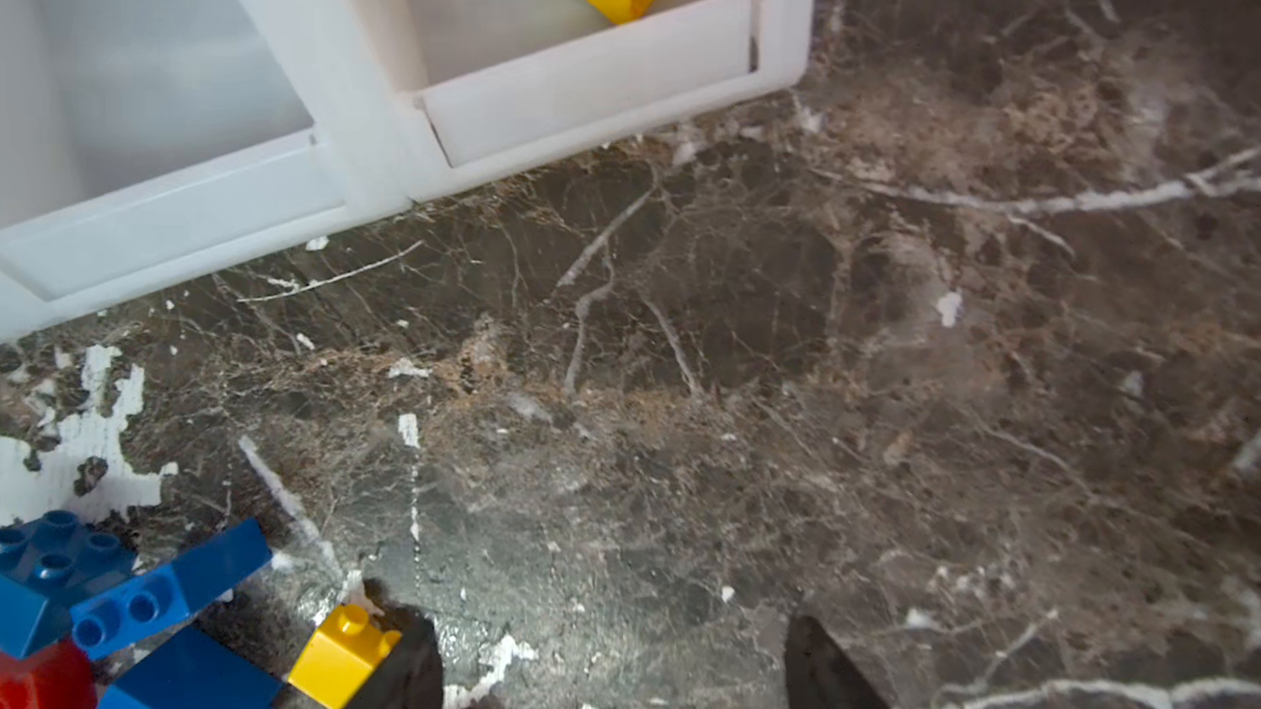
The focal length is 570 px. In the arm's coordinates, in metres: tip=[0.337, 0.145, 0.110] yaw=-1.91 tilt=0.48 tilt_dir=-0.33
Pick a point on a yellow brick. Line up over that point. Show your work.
Yellow brick: pixel (349, 647)
Going straight down, the gripper lands at: (614, 489)
Error right in the picture ≈ -0.085 m
Error up in the picture ≈ -0.045 m
Picture right, in the arm's axes = (cos(yaw), sin(yaw)) = (cos(-1.91), sin(-1.91)) = (-0.333, -0.943)
Picture up, in the arm's axes = (-sin(yaw), cos(yaw)) = (0.943, -0.333)
Move = error right · picture right + error up · picture up = -0.085 · (-0.333, -0.943) + (-0.045) · (0.943, -0.333) = (-0.014, 0.095) m
New position = tip + move = (0.337, 0.145) + (-0.014, 0.095) = (0.323, 0.240) m
Distance to move = √((-0.014)² + 0.095²) = 0.096 m
Lined up before moving (within 0.02 m)? 0.096 ≥ 0.02, so no
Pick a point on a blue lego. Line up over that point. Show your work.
Blue lego: pixel (169, 594)
Going straight down, the gripper lands at: (614, 489)
Error right in the picture ≈ -0.125 m
Error up in the picture ≈ -0.020 m
Picture right, in the arm's axes = (cos(yaw), sin(yaw)) = (cos(-1.91), sin(-1.91)) = (-0.333, -0.943)
Picture up, in the arm's axes = (-sin(yaw), cos(yaw)) = (0.943, -0.333)
Move = error right · picture right + error up · picture up = -0.125 · (-0.333, -0.943) + (-0.020) · (0.943, -0.333) = (0.023, 0.125) m
New position = tip + move = (0.337, 0.145) + (0.023, 0.125) = (0.360, 0.270) m
Distance to move = √(0.023² + 0.125²) = 0.127 m
Lined up before moving (within 0.02 m)? 0.127 ≥ 0.02, so no
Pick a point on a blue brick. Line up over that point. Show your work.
Blue brick: pixel (12, 584)
Going straight down, the gripper lands at: (614, 489)
Error right in the picture ≈ -0.176 m
Error up in the picture ≈ -0.020 m
Picture right, in the arm's axes = (cos(yaw), sin(yaw)) = (cos(-1.91), sin(-1.91)) = (-0.333, -0.943)
Picture up, in the arm's axes = (-sin(yaw), cos(yaw)) = (0.943, -0.333)
Move = error right · picture right + error up · picture up = -0.176 · (-0.333, -0.943) + (-0.020) · (0.943, -0.333) = (0.040, 0.173) m
New position = tip + move = (0.337, 0.145) + (0.040, 0.173) = (0.377, 0.318) m
Distance to move = √(0.040² + 0.173²) = 0.178 m
Lined up before moving (within 0.02 m)? 0.178 ≥ 0.02, so no
